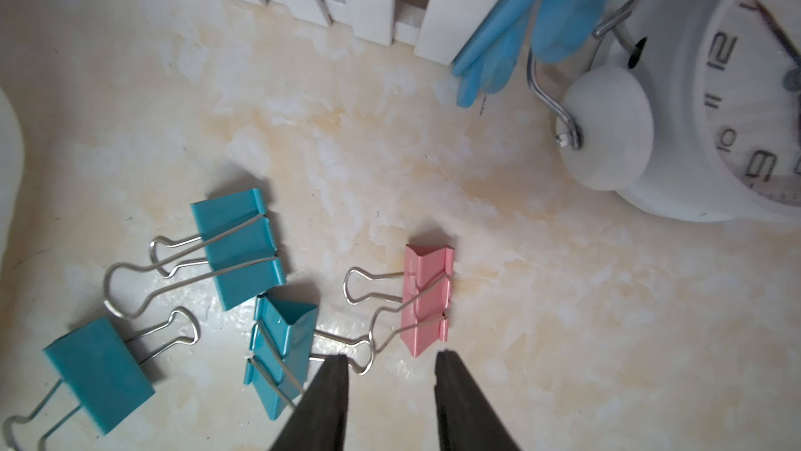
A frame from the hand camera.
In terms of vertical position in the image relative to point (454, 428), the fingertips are further up.
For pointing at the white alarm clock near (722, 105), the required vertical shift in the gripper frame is up.
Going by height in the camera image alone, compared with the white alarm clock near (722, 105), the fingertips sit lower.
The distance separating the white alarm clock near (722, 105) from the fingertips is 15 cm.
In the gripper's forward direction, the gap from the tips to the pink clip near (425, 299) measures 6 cm.
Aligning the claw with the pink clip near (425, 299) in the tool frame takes 2 cm to the right and 2 cm down.
